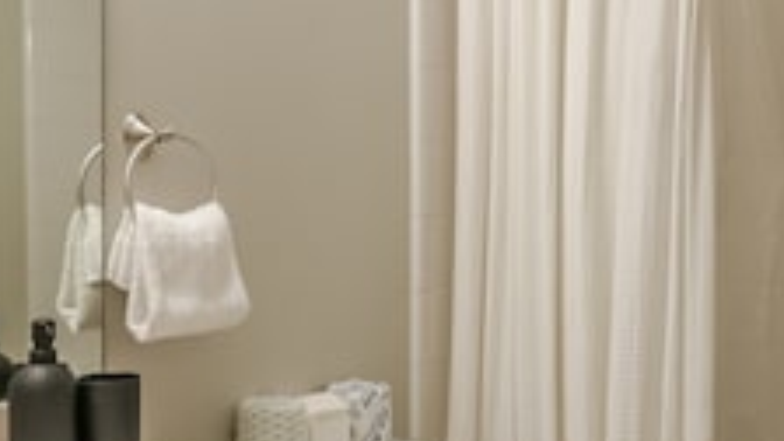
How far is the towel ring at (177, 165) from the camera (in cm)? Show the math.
Edges: (124, 170), (216, 170)
Physical span ~ 12.9 cm
Apparent span = 216 - 124 = 92 px
Focal length ~ 840 px
Depth = focal length * physical span / apparent span = 840 * 12.9 / 92 = 117.8 cm
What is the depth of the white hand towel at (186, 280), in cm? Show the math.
Edges: (196, 206), (196, 337)
Physical span ~ 17.9 cm
Apparent span = 337 - 206 = 131 px
Depth = focal length * physical span / apparent span = 840 * 17.9 / 131 = 114.8 cm
